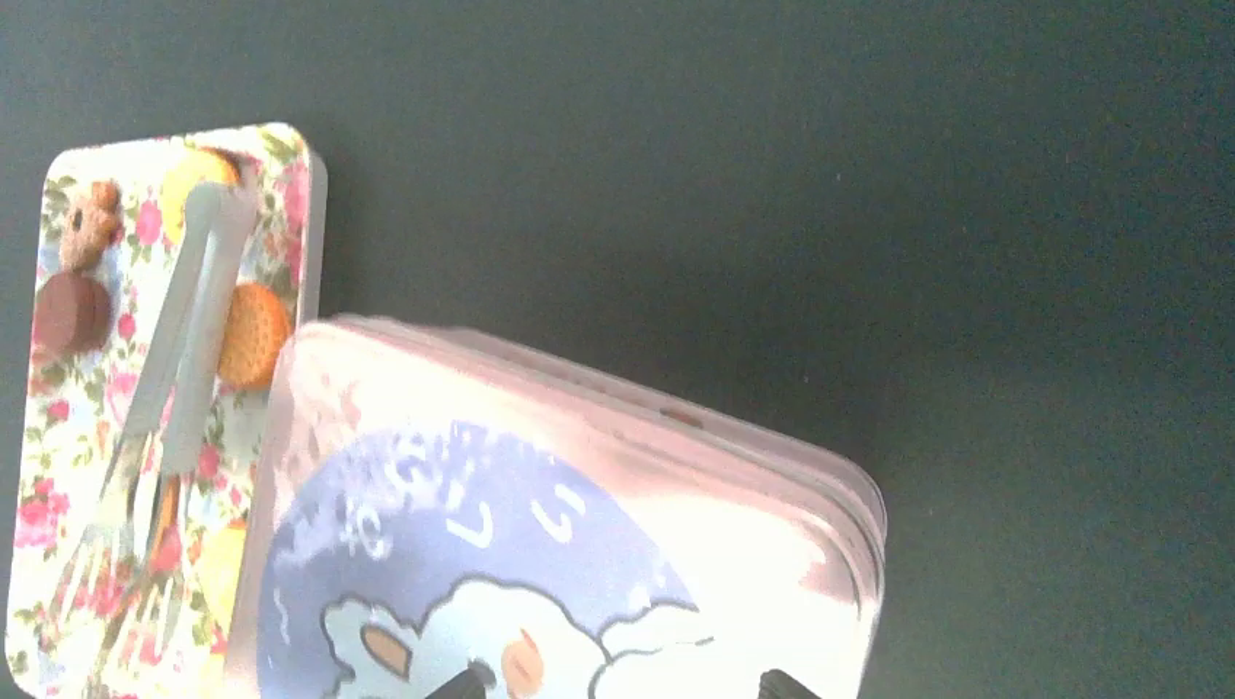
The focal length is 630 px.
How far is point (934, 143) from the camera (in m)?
0.185
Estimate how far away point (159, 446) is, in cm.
29.5
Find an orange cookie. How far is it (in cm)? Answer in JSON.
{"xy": [259, 326], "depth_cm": 27.9}
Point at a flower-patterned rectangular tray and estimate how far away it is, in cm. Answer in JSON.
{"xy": [79, 392], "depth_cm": 35.5}
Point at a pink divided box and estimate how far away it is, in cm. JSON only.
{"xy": [538, 535], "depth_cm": 16.0}
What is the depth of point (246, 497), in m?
0.294
